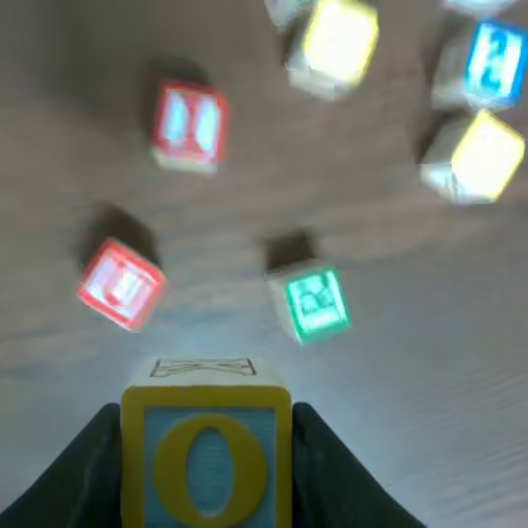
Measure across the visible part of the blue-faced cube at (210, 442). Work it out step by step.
Actual size ≈ 2.8 cm
Edge pixels: (123, 442), (291, 442)
Size in pixels = 291 − 123 = 168 px
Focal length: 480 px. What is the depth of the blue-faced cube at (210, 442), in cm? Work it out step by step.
Depth = focal length × actual size ÷ size in pixels = 480 × 2.8 ÷ 168 = 8.0 cm
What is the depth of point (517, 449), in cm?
28.0
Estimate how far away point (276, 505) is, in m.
0.079
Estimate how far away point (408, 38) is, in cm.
25.3
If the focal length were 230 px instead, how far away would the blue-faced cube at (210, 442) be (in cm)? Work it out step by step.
Depth = focal length × actual size ÷ size in pixels = 230 × 2.8 ÷ 168 = 3.8 cm
